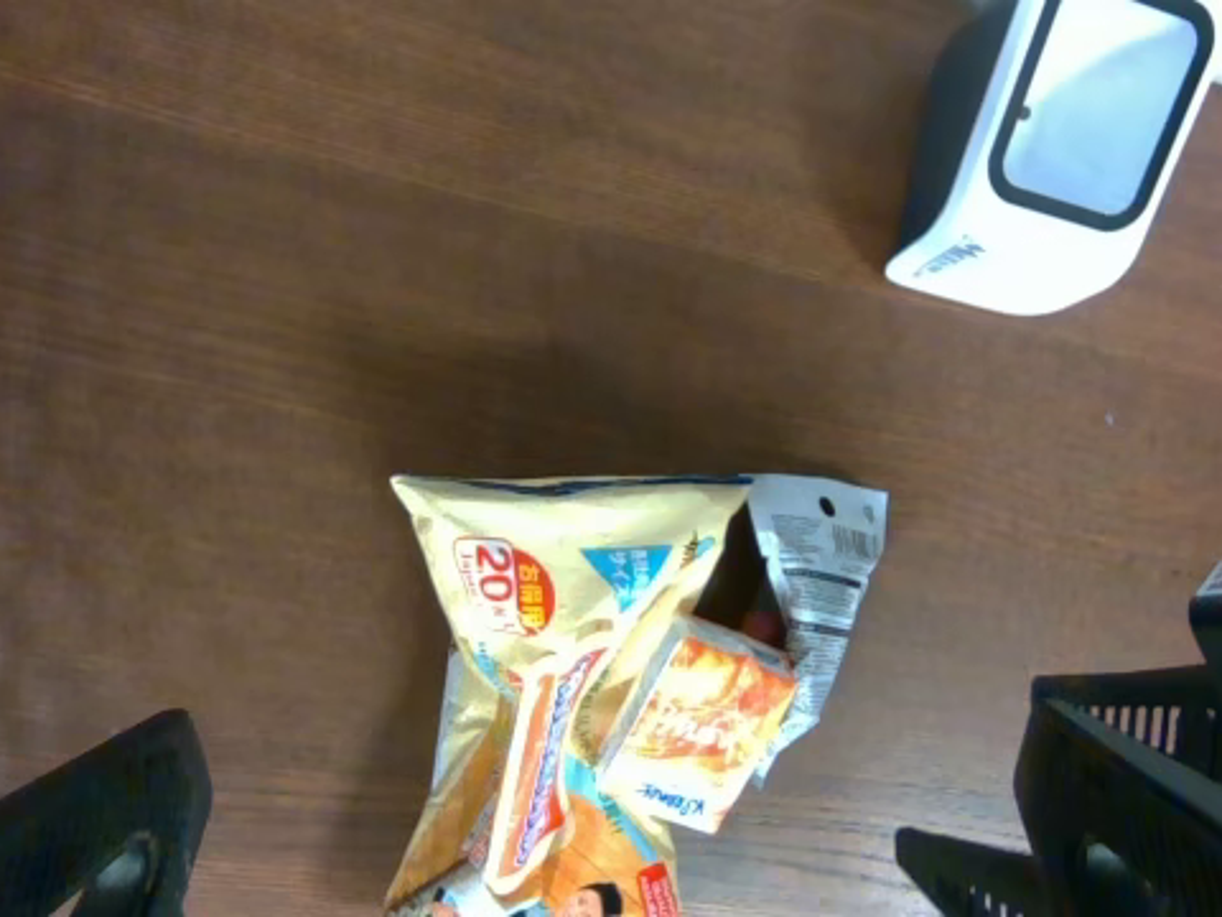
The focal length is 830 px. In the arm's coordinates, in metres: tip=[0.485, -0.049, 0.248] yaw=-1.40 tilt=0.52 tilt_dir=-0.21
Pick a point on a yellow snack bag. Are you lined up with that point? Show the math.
Yellow snack bag: at (568, 561)
Where the gripper would land: (500, 574)
Error right in the image: about 0.023 m
Error up in the image: about 0.003 m
Image right, in the arm's axes = (cos(yaw), sin(yaw)) = (cos(-1.40), sin(-1.40)) = (0.170, -0.985)
Image up, in the arm's axes = (-sin(yaw), cos(yaw)) = (0.985, 0.170)
Move = error right * image right + error up * image up = 0.023 * (0.170, -0.985) + 0.003 * (0.985, 0.170) = (0.007, -0.022) m
New position = tip + move = (0.485, -0.049) + (0.007, -0.022) = (0.492, -0.071) m
Length of the move = sqrt(0.007^2 + (-0.022)^2) = 0.023 m
Lined up (within 0.02 m)? 0.023 >= 0.02, so no
